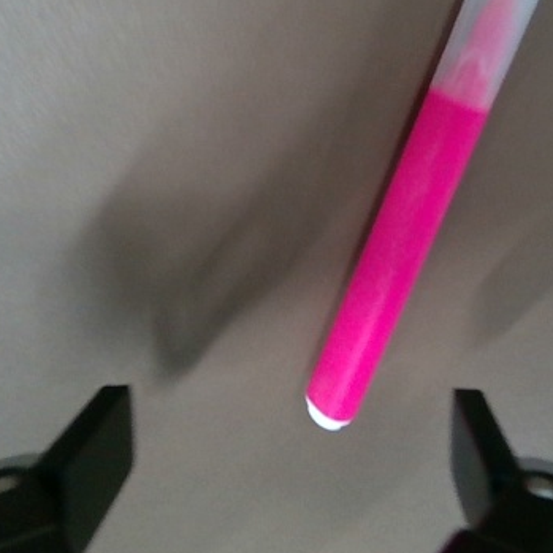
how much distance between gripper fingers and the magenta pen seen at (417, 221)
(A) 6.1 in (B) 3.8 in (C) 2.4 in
C
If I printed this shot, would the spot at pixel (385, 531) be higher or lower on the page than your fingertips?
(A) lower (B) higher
A
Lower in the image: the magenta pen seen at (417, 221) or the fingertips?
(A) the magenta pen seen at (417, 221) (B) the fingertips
B
